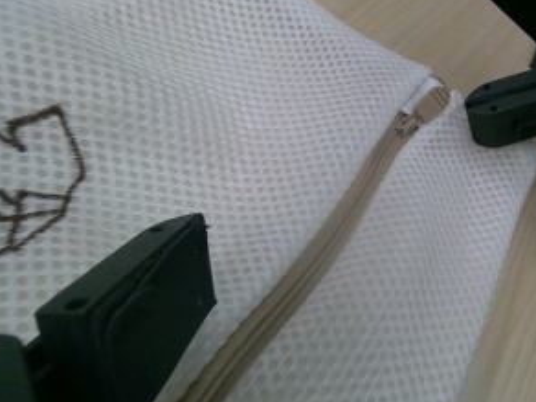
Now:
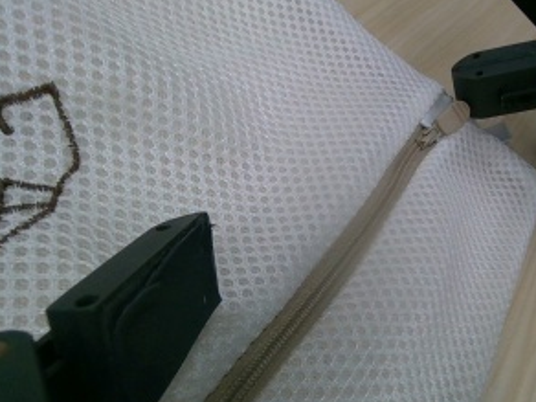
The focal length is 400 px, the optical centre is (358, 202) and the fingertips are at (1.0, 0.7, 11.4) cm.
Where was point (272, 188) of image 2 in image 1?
[258, 188]
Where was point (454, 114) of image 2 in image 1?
[433, 100]
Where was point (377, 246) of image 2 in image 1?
[357, 234]
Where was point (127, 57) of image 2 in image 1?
[122, 78]
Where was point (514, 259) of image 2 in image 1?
[499, 244]
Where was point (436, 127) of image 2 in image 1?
[415, 114]
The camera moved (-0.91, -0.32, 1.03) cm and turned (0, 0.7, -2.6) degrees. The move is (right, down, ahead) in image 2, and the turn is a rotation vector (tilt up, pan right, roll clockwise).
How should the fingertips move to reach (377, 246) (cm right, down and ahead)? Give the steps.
Match in image 1: (357, 234)
Lens distortion: small
Corrected for the turn = (357, 234) rotated by (0, -0.7, 2.6) degrees = (351, 234)
Disparity in x = 351 - 377 = -26 px
Pixels from centre = 351 - 358 = -7 px
Depth = (focal length × move right - pixels from centre × move ahead) / disparity = (400 × (-0.91) - (-7) × 1.03) / (-26) = (-364 - (-7.21)) / (-26) = -356.79 / (-26) = 13.7 cm
Right of the camera = (x - centre x) × depth / focal length = (377 - 358) × 13.7 / 400 = 0.7 cm
Down from the camera = (y - centre y) × depth / focal length = (246 - 202) × 13.7 / 400 = 1.5 cm
Offset = (right, down, depth) - fingertips = (0.7, 1.5, 13.7) - (1.0, 0.7, 11.4) = (-0.3, 0.8, 2.3) cm
If I closed now, would that point be between the fingertips? no
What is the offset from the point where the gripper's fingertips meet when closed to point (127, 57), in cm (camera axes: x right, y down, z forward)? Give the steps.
Match in image 1: (122, 78)
Lens distortion: small
Corrected for the turn = (122, 78) rotated by (0, -0.7, 2.6) degrees = (121, 66)
Disparity in y = 66 - 57 = 9 px, too small to triangulate
Estimated depth ≈ 12.0 cm
Right of the camera = (x - centre x) × depth / focal length = (127 - 358) × 12.0 / 400 = -6.9 cm
Down from the camera = (y - centre y) × depth / focal length = (57 - 202) × 12.0 / 400 = -4.3 cm
Offset = (right, down, depth) - fingertips = (-6.9, -4.3, 12.0) - (1.0, 0.7, 11.4) = (-7.9, -5.0, 0.6) cm
If I closed now, would that point be between the fingertips? no
